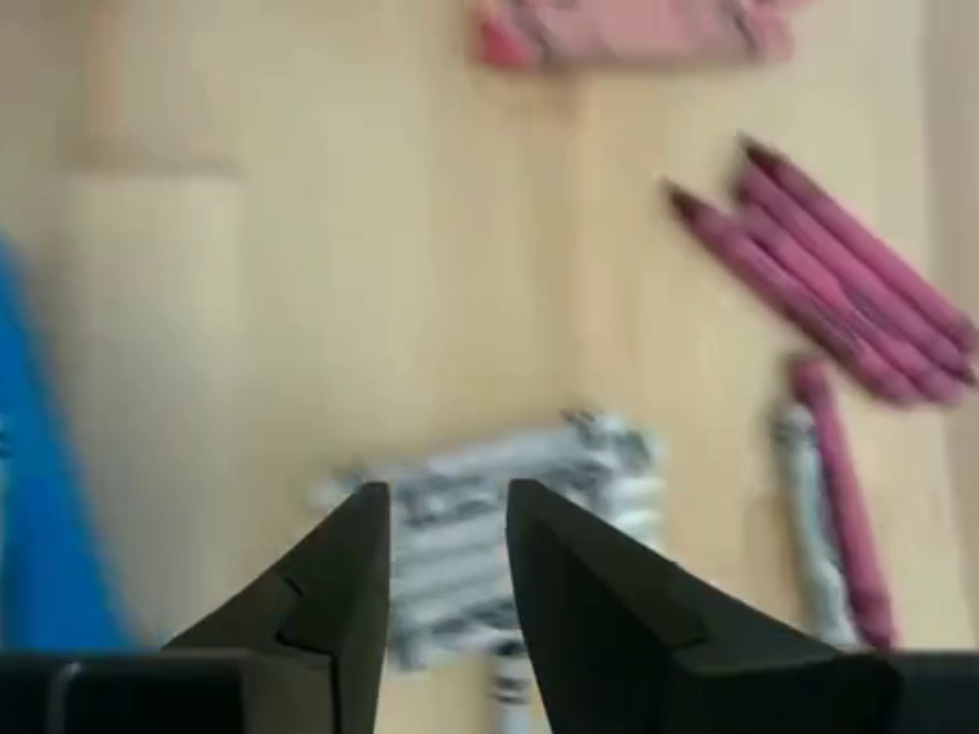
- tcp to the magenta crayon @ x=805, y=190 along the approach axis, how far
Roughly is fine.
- 11 cm
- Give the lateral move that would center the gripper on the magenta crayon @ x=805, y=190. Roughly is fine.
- right by 11 cm
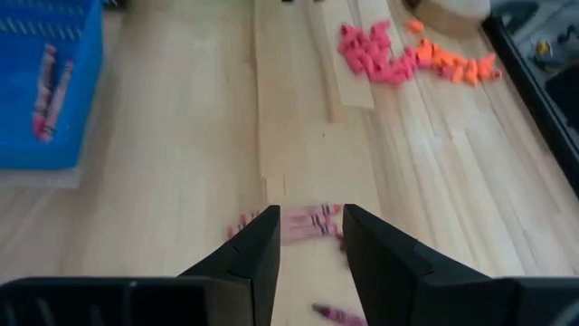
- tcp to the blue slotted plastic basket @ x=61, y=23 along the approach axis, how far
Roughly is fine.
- 18 cm
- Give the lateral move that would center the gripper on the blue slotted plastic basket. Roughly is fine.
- left by 21 cm
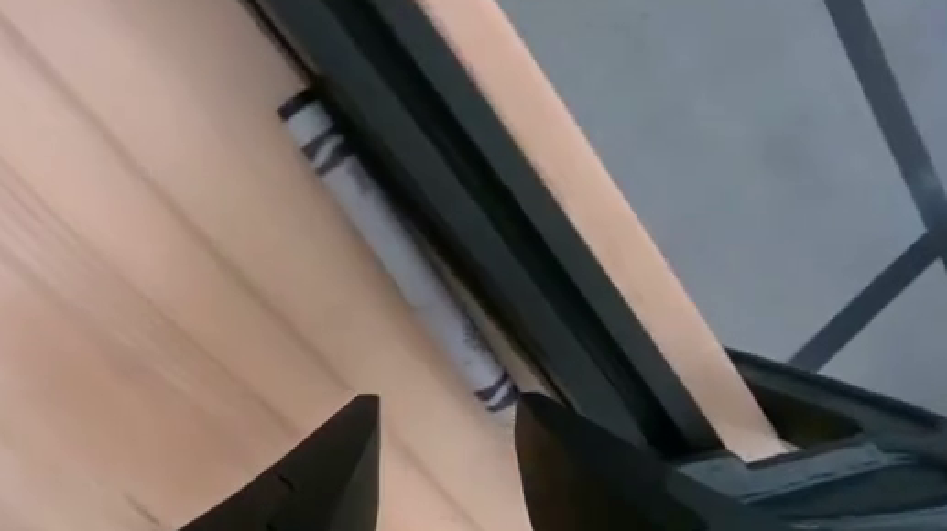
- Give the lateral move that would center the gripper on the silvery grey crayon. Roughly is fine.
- left by 2 cm
